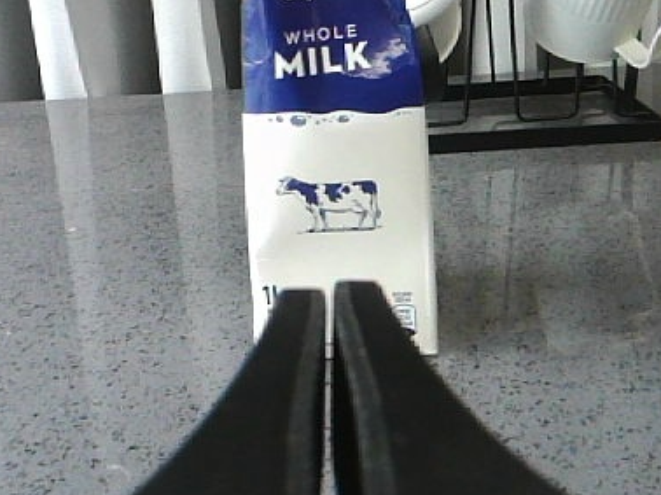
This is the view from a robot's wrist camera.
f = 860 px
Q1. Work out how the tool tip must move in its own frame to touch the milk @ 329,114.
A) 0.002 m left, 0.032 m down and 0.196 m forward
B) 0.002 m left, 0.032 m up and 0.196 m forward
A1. A)

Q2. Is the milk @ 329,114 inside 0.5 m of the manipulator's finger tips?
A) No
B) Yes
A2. B)

